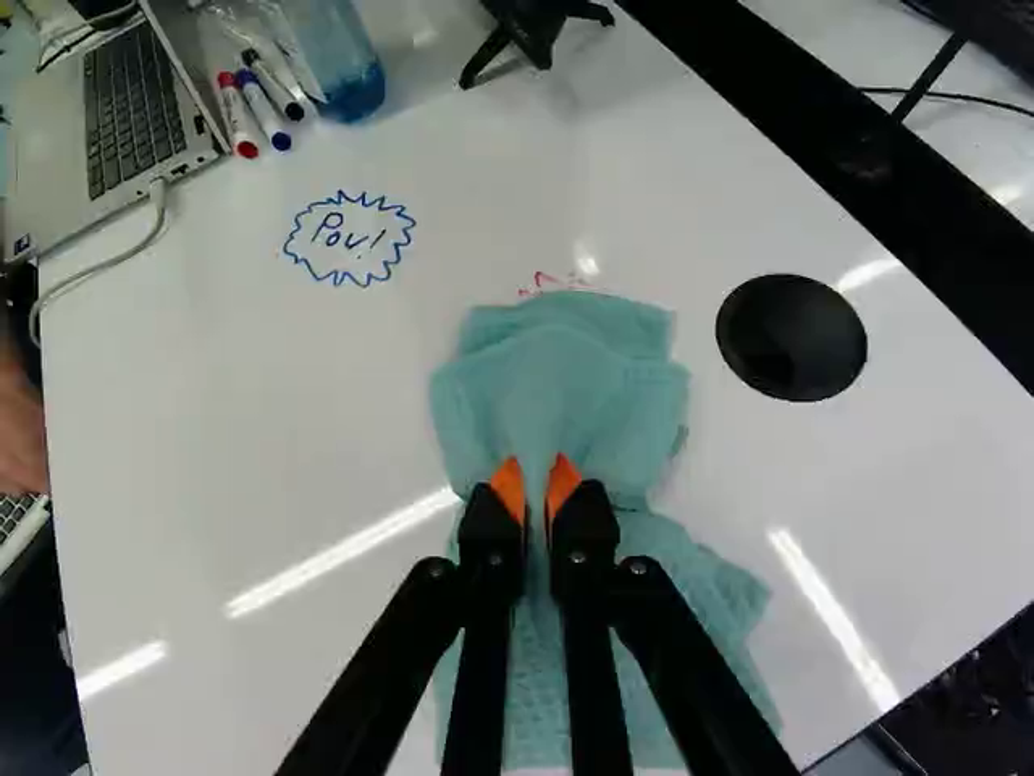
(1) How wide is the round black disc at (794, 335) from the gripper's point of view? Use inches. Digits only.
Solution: 3.6
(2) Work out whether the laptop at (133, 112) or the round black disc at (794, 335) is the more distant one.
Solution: laptop
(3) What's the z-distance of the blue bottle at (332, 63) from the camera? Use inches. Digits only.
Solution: 12.0
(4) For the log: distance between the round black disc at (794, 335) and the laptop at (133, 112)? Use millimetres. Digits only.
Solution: 632
